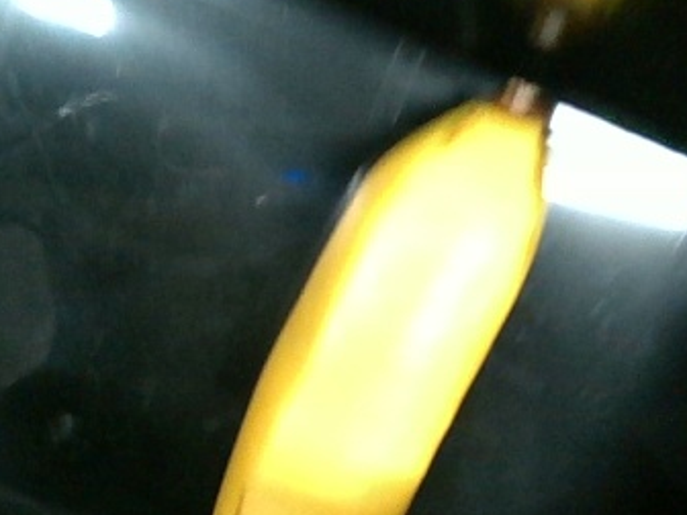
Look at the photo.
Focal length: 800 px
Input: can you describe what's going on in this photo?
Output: a yellow banana lies at an angle on a dark, shiny surface, with its stem end toward the top and its other end cut off by the bottom of the frame. bright white patches of light show up on the dark surface at the upper left and on the right. the whole shot is a bit blurry.
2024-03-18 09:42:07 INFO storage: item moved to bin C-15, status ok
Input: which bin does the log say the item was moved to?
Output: the log says it was moved to bin C-15.
Input: How far into the scene is pixel (x=575, y=464), counting from the camera (cm)? No need to be exact. Digits only.
Output: 18
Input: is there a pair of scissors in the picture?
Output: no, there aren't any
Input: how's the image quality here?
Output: blurry, with some overexposed glare
